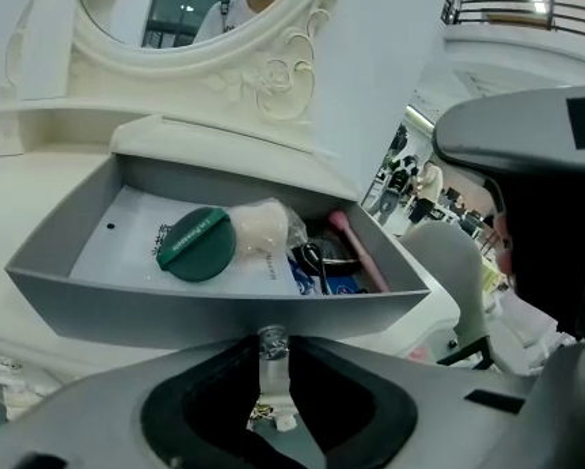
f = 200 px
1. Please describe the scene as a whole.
A gripper is positioned in front of an ornate cream-coloured dressing table with a mirror above it. An open drawer contains several small items, including a round green object and a pink stick-like one. To the right, a pale chair stands before a busy indoor area, with a railing visible higher up.
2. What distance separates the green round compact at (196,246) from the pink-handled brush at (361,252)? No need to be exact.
Close to 145 millimetres.
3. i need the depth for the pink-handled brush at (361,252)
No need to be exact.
191 millimetres, roughly.
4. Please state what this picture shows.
The picture shows an open grey drawer in a cream-coloured vanity table, holding a green round item, a pink-handled object and other small articles, with a gripper in the foreground.
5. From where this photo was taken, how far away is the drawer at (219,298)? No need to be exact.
I'd say 93 millimetres.
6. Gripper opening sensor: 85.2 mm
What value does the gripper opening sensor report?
The gripper opening sensor reports 85.2 mm.
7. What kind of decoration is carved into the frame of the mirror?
Raised floral scrollwork
